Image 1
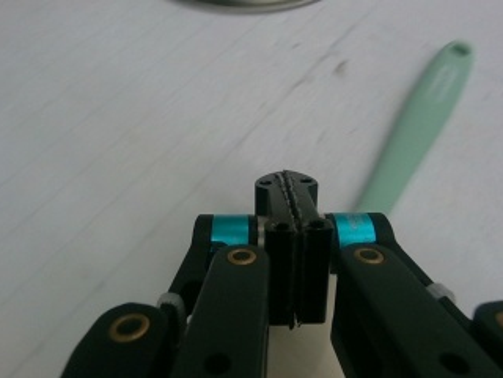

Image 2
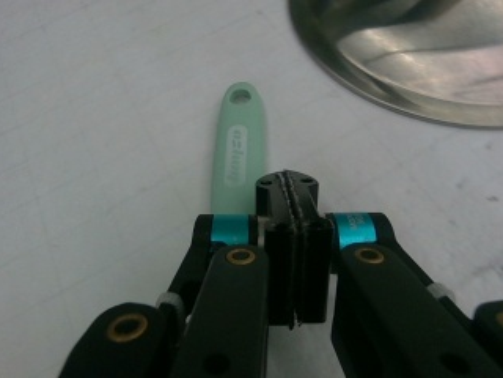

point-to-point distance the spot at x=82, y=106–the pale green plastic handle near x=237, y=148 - 74 millimetres
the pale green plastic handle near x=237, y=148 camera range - 123 millimetres
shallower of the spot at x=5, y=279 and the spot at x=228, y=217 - The spot at x=228, y=217
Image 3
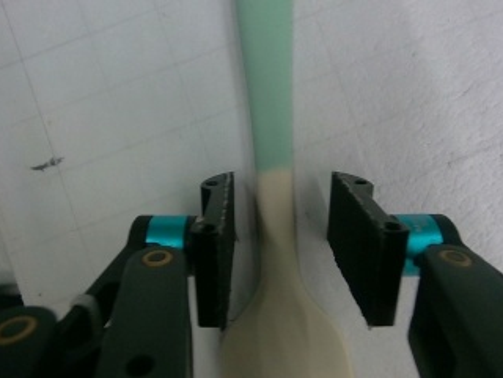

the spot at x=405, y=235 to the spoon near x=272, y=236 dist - 50 millimetres
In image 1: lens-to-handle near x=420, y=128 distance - 139 millimetres
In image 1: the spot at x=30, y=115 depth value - 147 millimetres
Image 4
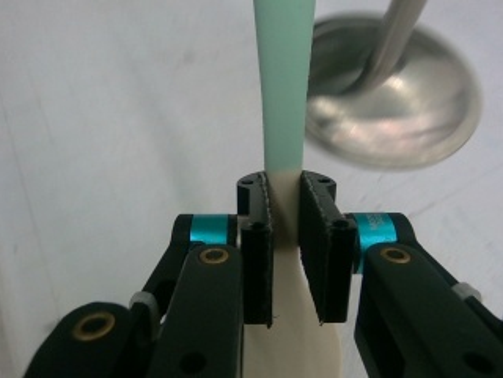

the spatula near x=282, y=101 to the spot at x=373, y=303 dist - 57 millimetres
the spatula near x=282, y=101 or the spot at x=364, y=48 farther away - The spot at x=364, y=48
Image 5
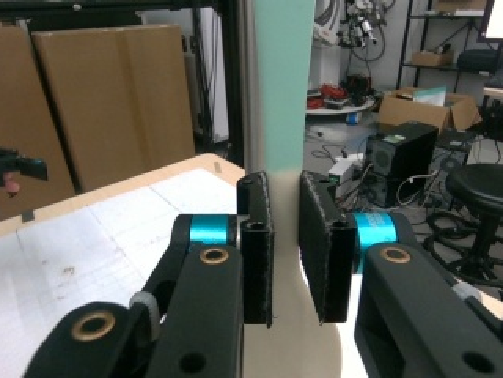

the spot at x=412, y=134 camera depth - 1756 millimetres
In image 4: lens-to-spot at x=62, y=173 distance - 214 millimetres
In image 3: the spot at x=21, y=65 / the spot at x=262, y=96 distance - 81 millimetres
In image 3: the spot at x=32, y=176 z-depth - 112 millimetres
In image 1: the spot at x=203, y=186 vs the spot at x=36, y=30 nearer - The spot at x=203, y=186
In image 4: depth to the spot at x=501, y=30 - 274 millimetres
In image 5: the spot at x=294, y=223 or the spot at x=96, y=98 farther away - The spot at x=96, y=98
